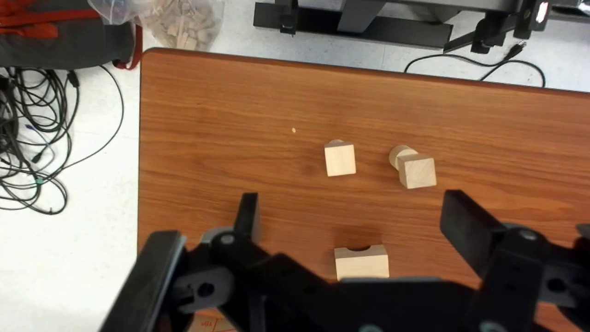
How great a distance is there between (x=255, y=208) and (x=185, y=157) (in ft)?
1.03

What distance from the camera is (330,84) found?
0.39m

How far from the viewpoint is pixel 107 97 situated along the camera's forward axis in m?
1.16

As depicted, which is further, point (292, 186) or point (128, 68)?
point (128, 68)

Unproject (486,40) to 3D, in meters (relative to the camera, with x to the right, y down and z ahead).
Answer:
(0.243, -0.160, 0.430)

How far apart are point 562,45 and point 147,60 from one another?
1.24 meters

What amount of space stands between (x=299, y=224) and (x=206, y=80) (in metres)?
0.21

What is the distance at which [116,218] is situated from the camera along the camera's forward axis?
4.162 ft

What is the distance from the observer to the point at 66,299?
1375mm

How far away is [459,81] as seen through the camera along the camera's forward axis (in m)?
0.39

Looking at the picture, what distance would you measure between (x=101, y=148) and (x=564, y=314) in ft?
4.40

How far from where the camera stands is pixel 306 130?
40.6cm

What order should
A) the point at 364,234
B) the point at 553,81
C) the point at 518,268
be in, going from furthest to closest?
the point at 553,81 > the point at 364,234 > the point at 518,268

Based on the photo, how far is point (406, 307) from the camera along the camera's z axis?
86 mm

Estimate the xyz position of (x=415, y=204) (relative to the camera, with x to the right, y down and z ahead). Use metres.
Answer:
(0.149, 0.046, 0.418)

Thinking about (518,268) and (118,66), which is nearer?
(518,268)

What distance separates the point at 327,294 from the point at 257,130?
342mm

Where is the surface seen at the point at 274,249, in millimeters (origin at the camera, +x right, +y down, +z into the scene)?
(-26, 109, 445)

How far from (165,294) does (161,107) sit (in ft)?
1.19

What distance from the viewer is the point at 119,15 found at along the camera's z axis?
0.89 meters

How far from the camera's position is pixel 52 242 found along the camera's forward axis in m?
1.31

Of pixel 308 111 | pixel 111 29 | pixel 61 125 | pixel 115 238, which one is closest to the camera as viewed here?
pixel 308 111

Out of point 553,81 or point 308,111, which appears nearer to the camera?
point 308,111
